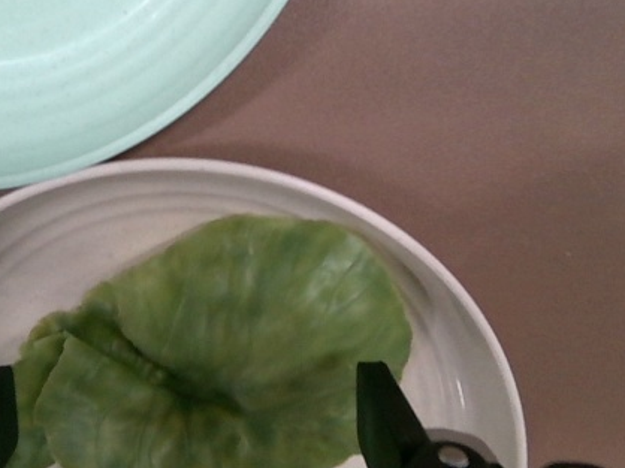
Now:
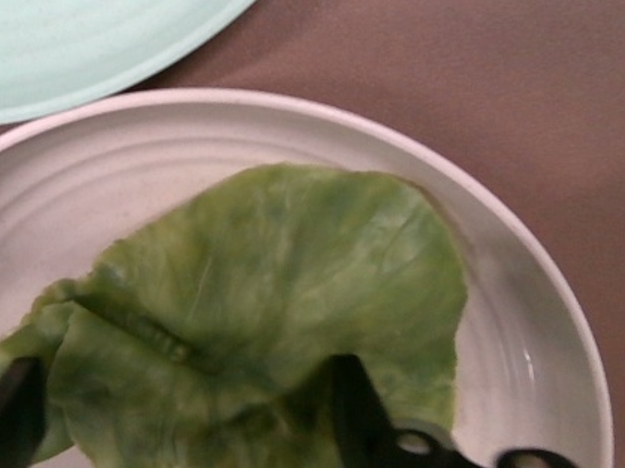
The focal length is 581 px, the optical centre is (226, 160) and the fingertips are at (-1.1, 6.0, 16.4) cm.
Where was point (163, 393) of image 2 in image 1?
[141, 412]
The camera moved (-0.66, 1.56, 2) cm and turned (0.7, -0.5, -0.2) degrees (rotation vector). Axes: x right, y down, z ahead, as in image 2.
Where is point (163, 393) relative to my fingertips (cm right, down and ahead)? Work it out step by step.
In image 1: (141, 412)
Lens distortion: small
With the camera's turn undone = (141, 412) rotated by (-0.7, 0.5, 0.2) degrees = (145, 420)
Parallax in y = 420 - 393 = 27 px
Pixels from centre = 420 - 160 = 260 px
Depth = (focal length · move down - pixels from centre · move ahead) / parallax = (581 · 1.56 - 260 · 2) / 27 = (906.36 - 520) / 27 = 386.36 / 27 = 14.3 cm
Right of the camera = (x - centre x) · depth / focal length = (163 - 226) · 14.3 / 581 = -1.6 cm
Down from the camera = (y - centre y) · depth / focal length = (393 - 160) · 14.3 / 581 = 5.7 cm
From the fingertips = (right, down, depth) - fingertips = (-1.6, 5.7, 14.3) - (-1.1, 6.0, 16.4) = (-0.5, -0.3, -2.1) cm
Would closing now pinch that exact spot? yes
